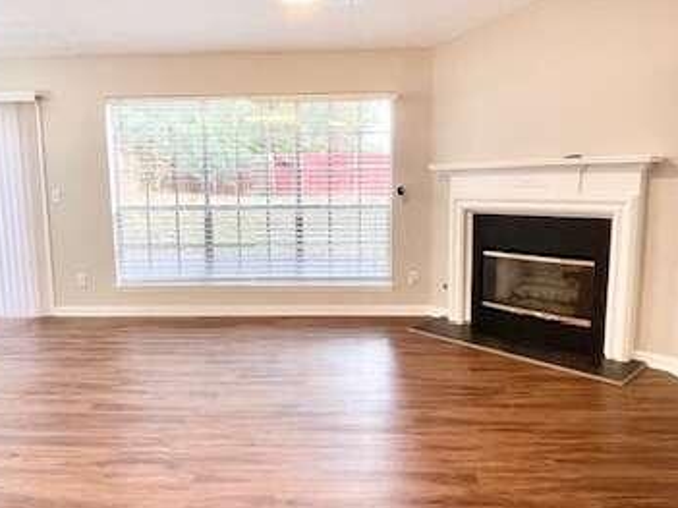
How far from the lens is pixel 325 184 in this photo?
4.91 meters

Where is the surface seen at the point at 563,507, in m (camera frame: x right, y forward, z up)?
(0.90, 2.05, -1.01)

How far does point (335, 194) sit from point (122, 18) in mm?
2287

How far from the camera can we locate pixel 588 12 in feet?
11.5

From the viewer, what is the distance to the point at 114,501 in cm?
216

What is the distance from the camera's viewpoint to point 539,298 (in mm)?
4064

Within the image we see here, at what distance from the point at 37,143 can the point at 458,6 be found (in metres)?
4.01

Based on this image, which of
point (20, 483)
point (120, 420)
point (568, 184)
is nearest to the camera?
point (20, 483)

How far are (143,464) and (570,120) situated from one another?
3.51 metres

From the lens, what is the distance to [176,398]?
10.4ft

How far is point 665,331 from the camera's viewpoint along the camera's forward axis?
3.39m

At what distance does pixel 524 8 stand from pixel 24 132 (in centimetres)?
458

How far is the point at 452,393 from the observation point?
3164 millimetres

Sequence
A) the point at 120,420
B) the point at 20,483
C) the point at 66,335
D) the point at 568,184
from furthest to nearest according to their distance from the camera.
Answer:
the point at 66,335
the point at 568,184
the point at 120,420
the point at 20,483

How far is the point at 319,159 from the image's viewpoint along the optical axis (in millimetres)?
4874

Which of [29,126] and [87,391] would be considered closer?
[87,391]

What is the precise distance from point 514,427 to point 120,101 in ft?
14.4

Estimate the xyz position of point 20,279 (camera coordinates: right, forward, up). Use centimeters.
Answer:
(-313, 508, -24)

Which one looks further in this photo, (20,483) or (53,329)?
(53,329)

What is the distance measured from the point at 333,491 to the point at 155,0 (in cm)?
352

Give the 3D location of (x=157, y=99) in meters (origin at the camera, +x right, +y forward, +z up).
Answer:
(-1.70, 4.81, 1.46)

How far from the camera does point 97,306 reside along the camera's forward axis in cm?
517

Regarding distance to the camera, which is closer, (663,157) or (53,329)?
(663,157)
